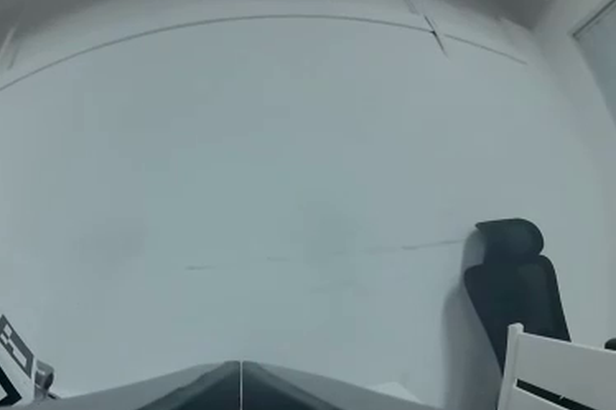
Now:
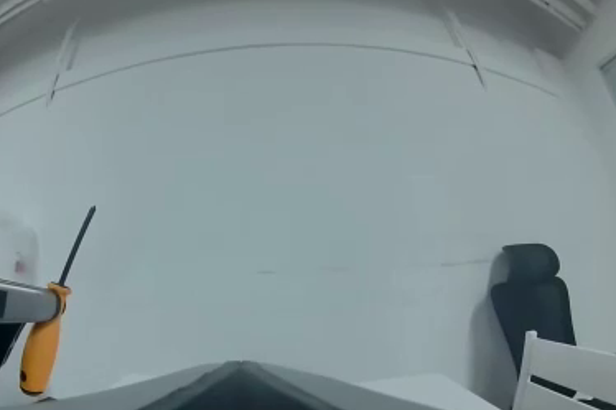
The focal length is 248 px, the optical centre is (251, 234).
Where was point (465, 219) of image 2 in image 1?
[431, 193]
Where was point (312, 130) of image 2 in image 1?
[245, 104]
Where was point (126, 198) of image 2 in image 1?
[54, 195]
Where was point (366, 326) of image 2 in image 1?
[315, 324]
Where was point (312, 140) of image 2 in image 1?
[245, 115]
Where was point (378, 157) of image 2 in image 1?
[322, 128]
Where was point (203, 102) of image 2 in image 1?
[132, 87]
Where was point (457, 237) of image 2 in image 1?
[422, 215]
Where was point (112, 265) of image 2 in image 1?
[43, 268]
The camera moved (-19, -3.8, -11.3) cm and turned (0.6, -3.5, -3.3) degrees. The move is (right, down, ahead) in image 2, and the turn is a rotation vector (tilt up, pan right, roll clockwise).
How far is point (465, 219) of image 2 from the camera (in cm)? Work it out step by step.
Same point in image 1: (431, 193)
Lens distortion: too large to triangulate
Depth by eye ≈ 83.9 cm
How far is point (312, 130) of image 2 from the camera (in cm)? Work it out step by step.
Same point in image 1: (245, 104)
Lens distortion: too large to triangulate
Depth by eye ≈ 96.8 cm
